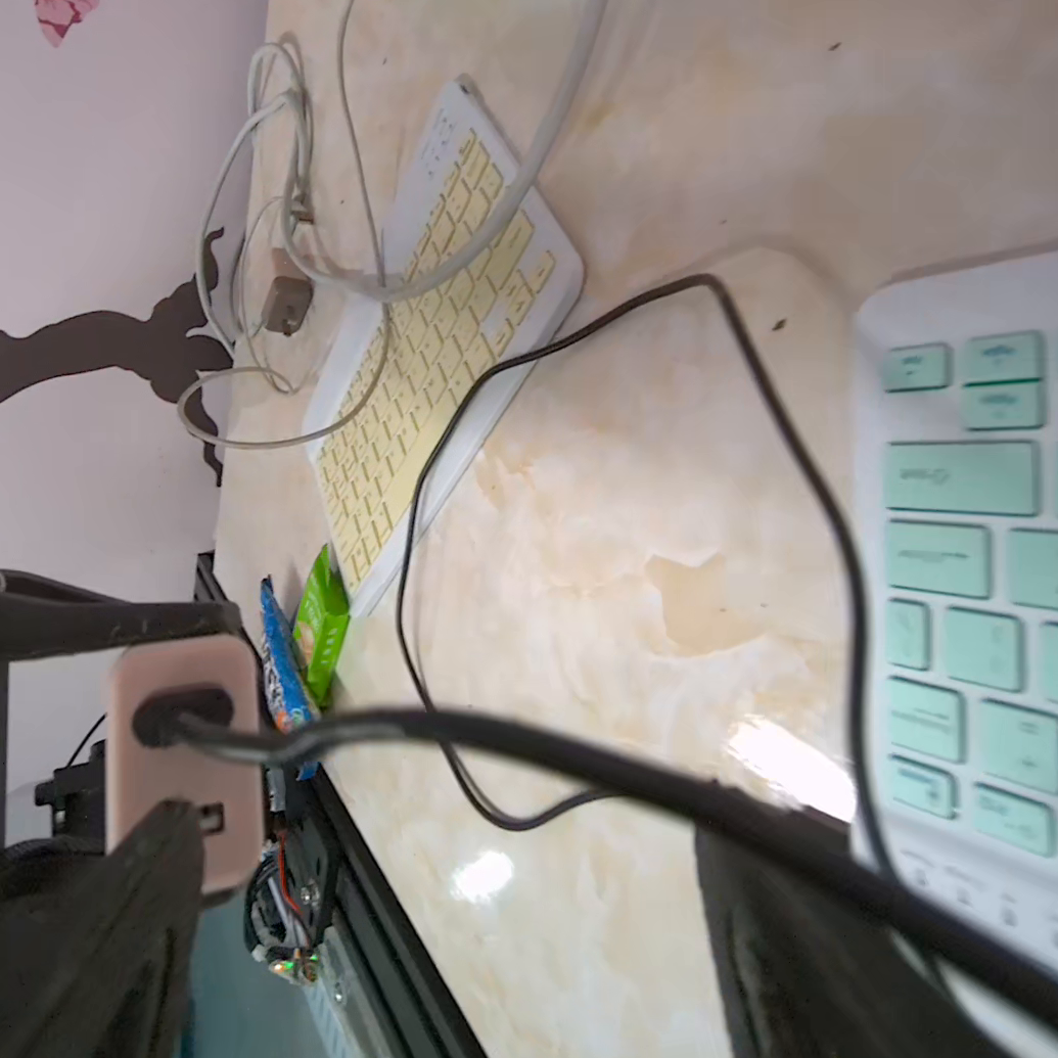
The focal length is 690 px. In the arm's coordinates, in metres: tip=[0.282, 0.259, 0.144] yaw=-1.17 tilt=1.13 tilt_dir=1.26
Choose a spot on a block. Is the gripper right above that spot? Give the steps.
Block: at (182, 770)
Spot straight below the gripper: (905, 731)
Gap right in the picture ≈ -0.048 m
Gap up in the picture ≈ 0.001 m
Picture right, in the arm's axes = (cos(yaw), sin(yaw)) = (cos(-1.17), sin(-1.17)) = (0.390, -0.921)
Picture up, in the arm's axes = (-sin(yaw), cos(yaw)) = (0.921, 0.390)
Move = gap right × picture right + gap up × picture up = -0.048 × (0.390, -0.921) + 0.001 × (0.921, 0.390) = (-0.018, 0.045) m
New position = tip + move = (0.282, 0.259) + (-0.018, 0.045) = (0.264, 0.304) m
Length of the move = √((-0.018)² + 0.045²) = 0.048 m
Lined up (within 0.02 m)? 0.048 ≥ 0.02, so no
